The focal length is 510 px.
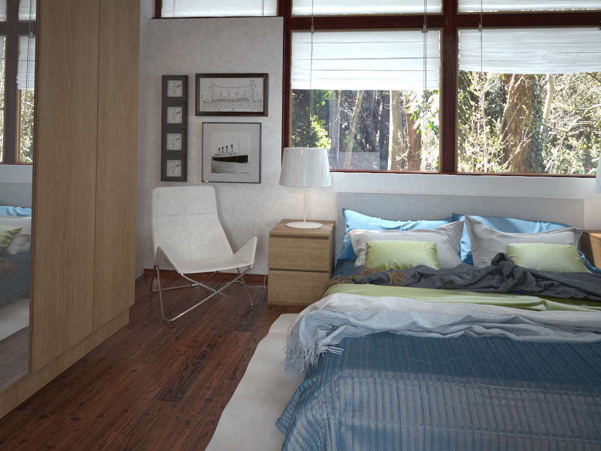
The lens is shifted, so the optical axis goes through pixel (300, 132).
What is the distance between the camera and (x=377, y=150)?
14.0 feet

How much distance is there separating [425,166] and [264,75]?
152cm

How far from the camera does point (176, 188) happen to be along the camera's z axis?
12.7 feet

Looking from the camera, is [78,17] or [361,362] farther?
[78,17]

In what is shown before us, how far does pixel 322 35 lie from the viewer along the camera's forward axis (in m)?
4.33

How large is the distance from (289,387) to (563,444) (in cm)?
115

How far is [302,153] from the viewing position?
3733mm

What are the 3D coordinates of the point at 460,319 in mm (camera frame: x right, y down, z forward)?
(715, 834, 2291)

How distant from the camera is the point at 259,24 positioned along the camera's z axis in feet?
14.1

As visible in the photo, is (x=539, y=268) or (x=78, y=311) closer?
(x=78, y=311)

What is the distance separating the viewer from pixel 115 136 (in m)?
2.65

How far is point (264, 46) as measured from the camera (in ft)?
14.0

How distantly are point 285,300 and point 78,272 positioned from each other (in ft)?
5.36

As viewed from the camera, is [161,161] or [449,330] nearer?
[449,330]

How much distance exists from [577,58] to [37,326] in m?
4.03

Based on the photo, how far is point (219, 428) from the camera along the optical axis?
2.04m

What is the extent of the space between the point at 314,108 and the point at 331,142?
0.32 metres

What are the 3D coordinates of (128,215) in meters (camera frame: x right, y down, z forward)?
(-0.94, 0.45, 2.81)

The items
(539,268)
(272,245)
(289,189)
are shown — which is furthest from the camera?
(289,189)

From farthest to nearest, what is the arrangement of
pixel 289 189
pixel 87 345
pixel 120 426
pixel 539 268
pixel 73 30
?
pixel 289 189, pixel 539 268, pixel 87 345, pixel 73 30, pixel 120 426

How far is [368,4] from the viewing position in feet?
14.0

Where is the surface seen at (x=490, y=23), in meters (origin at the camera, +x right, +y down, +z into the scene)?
(1.54, -0.89, 4.16)

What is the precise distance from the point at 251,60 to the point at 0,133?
8.56ft
